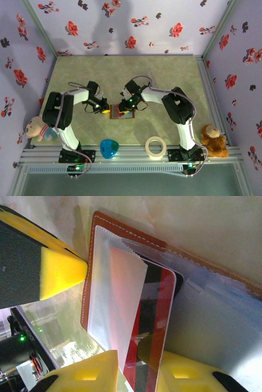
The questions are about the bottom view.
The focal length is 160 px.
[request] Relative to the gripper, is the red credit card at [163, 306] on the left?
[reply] No.
